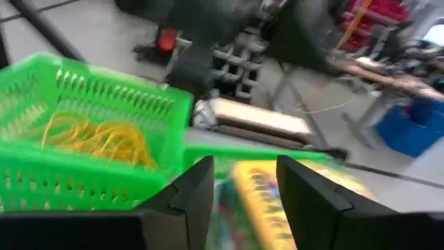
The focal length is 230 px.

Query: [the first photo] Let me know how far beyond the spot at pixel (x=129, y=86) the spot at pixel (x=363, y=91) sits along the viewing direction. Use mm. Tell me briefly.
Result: 3615 mm farther.
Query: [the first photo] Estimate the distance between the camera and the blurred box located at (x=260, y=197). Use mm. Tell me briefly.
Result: 151 mm.
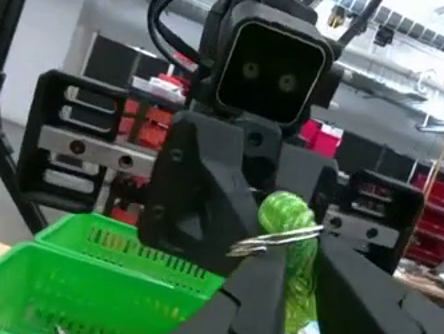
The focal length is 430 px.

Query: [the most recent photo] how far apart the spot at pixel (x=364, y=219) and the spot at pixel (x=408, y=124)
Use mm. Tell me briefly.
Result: My estimate is 5004 mm.
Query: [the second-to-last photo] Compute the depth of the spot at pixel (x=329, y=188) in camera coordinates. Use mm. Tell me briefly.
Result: 70 mm, roughly.
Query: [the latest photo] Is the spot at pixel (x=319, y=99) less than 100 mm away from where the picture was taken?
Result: No
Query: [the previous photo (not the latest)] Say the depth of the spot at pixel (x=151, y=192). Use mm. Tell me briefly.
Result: About 144 mm from the camera.
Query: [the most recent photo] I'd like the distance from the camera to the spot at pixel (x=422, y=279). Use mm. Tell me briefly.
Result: The spot at pixel (x=422, y=279) sits about 2348 mm away.
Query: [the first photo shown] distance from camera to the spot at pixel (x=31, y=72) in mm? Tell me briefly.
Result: It's 190 mm away.
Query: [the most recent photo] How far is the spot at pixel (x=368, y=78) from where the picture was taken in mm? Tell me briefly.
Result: Its depth is about 4519 mm.
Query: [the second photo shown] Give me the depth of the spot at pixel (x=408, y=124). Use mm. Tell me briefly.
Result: 4736 mm.
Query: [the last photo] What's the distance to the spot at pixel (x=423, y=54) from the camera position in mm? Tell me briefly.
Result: 4307 mm or so.
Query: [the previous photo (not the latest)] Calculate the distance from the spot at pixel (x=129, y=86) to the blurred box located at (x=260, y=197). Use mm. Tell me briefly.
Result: The distance is about 164 mm.
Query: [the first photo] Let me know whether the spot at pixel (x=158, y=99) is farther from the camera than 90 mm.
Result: Yes
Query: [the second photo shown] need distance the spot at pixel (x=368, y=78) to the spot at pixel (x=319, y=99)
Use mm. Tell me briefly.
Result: Just about 4661 mm.
